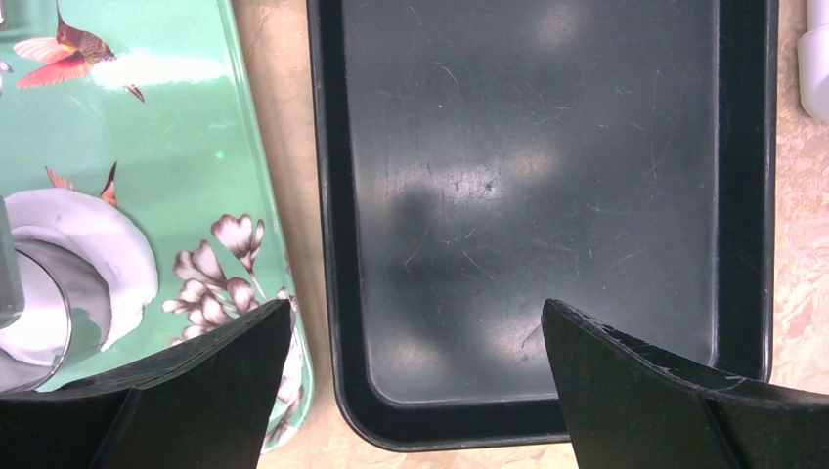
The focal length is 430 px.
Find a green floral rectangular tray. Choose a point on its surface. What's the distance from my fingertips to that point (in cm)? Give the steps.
Where the fingertips would meet: pixel (416, 315), depth: about 14.8 cm
Green floral rectangular tray: pixel (136, 183), depth: about 23.8 cm
Ahead = object depth - fingertip depth = 23.8 - 14.8 = 9.0 cm
Right of the fingertips: about -16.0 cm
Down from the fingertips: about -5.8 cm
Distance = sqrt(ahead^2 + right^2 + down^2) = sqrt(9.0^2 + (-16.0)^2 + (-5.8)^2) = 19.3 cm
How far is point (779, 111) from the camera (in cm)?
24.1
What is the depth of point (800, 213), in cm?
24.6
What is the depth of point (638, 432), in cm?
8.3
